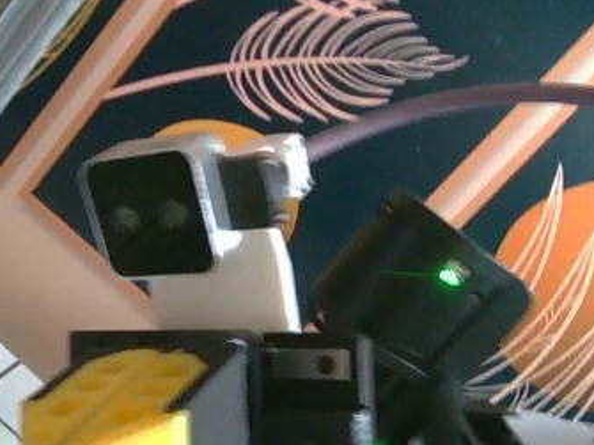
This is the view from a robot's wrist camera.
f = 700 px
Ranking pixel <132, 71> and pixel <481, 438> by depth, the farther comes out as pixel <132, 71>.
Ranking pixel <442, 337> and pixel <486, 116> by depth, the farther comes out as pixel <486, 116>.
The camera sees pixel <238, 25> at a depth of 68.8cm.
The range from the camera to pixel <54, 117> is 70.4cm.
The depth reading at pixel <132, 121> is 70.3cm.
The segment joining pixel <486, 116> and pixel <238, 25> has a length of 25.0cm.
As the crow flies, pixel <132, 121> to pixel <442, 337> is 50.0cm.
